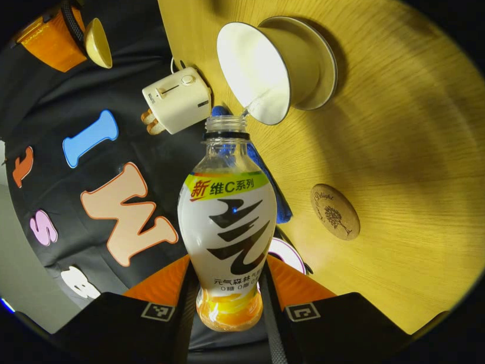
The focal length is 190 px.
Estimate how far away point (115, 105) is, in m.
0.672
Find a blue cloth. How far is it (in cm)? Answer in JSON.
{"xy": [219, 111], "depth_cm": 38.6}
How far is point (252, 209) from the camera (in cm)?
9.0
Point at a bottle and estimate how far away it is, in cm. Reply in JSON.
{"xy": [226, 198], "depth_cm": 8.8}
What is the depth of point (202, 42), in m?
0.271
